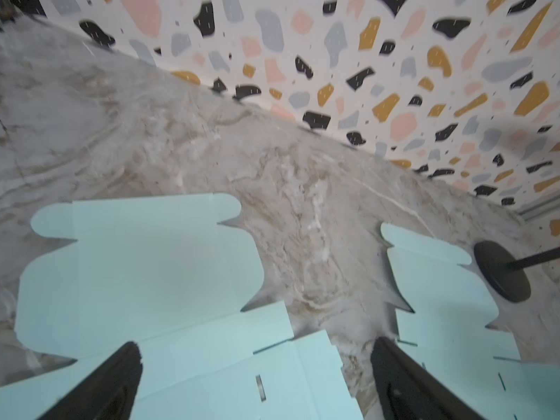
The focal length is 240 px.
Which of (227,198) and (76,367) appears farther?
(227,198)

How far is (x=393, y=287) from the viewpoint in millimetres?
361

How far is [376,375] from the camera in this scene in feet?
0.302

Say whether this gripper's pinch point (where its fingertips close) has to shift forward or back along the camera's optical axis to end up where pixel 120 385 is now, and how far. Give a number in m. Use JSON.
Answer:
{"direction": "back", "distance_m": 0.018}

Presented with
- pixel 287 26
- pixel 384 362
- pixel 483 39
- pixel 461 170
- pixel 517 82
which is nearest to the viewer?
pixel 384 362

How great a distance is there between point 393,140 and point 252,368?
50.5cm

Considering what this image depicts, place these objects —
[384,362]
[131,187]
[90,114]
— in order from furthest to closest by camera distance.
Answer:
[90,114] > [131,187] > [384,362]

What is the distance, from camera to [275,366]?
0.235m

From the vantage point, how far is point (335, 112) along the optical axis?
19.25 inches

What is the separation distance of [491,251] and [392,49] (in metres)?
0.400

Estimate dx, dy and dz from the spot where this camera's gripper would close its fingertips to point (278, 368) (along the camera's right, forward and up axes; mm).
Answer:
(8, 144, -96)

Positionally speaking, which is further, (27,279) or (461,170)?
(461,170)

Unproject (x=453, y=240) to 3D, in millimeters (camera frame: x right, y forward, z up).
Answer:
(332, 496, -56)

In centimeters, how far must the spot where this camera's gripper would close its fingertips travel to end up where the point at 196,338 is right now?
15.4

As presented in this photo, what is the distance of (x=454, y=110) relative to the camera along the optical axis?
49.7 cm

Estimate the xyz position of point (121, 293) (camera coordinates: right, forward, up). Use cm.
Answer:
(-14.9, 20.4, -7.3)

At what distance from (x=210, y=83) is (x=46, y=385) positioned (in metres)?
0.438

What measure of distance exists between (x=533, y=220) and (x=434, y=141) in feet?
1.347

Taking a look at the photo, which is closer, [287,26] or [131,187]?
[131,187]

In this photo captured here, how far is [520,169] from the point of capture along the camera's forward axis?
24.48 inches

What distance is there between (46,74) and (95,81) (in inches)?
2.08

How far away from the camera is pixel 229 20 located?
0.361 meters

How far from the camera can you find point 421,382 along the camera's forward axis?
0.236ft

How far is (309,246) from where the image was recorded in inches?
13.01

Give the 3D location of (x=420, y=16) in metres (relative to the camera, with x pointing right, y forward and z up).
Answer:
(0.201, 0.380, 0.261)

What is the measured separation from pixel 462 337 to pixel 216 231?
0.382 metres

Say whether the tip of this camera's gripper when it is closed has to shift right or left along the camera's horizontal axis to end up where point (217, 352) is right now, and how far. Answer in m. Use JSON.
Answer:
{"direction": "left", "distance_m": 0.050}
